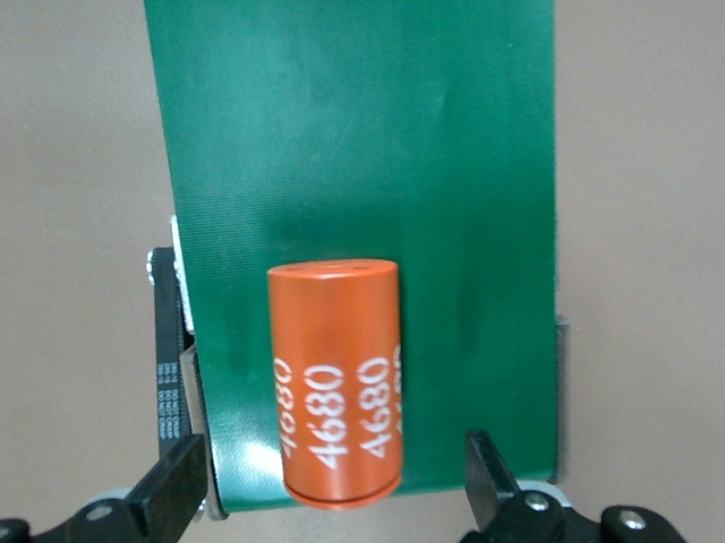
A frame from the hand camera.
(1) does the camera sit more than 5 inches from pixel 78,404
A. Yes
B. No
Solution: A
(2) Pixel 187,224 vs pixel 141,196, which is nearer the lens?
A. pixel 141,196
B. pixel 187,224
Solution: B
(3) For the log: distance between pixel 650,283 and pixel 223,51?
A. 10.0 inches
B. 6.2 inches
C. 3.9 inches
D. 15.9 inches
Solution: A
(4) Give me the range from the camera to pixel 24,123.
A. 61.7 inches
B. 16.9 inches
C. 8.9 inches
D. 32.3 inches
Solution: C
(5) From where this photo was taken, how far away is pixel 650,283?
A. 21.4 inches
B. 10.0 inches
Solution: B
